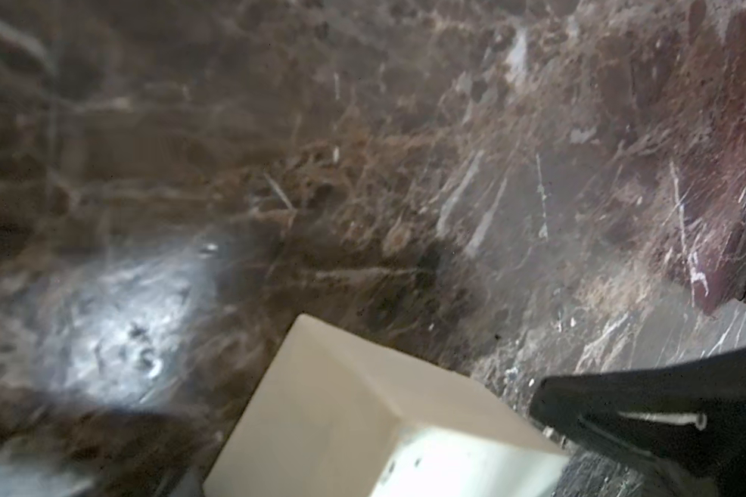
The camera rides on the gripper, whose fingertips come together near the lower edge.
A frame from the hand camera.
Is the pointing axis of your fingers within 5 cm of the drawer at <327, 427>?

Yes

